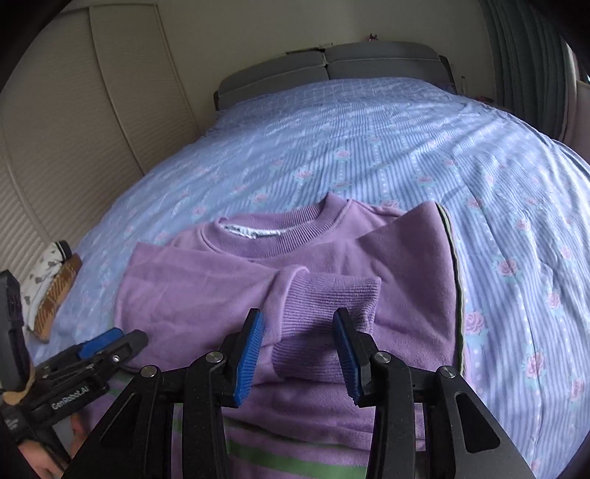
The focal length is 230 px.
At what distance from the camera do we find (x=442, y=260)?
125 millimetres

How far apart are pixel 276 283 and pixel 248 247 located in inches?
2.67

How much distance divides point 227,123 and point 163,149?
0.823 meters

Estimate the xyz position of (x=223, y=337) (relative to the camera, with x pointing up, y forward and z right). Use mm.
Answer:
(-53, 132, -48)

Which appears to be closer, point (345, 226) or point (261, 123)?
point (345, 226)

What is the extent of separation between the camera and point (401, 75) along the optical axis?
1.064 meters

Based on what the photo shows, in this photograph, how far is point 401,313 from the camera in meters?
0.126

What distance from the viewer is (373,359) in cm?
7.5

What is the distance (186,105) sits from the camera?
1.718 metres

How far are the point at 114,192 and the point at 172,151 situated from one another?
71.7cm

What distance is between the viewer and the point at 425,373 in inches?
2.69

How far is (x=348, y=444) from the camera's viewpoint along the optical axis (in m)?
0.084

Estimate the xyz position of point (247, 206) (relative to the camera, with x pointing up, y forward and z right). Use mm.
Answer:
(59, 278, -64)

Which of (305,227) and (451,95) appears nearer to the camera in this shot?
(305,227)

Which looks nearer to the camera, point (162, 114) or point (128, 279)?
point (128, 279)

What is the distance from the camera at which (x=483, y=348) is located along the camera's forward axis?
102 millimetres

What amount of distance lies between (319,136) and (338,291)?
38.6 centimetres

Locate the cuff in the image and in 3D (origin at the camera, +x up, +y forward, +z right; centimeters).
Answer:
[328, 295], at (-2.5, 13.6, 1.8)

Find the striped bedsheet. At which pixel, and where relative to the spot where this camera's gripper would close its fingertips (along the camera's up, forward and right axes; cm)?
(369, 147), offset (19.9, 18.3, 10.8)
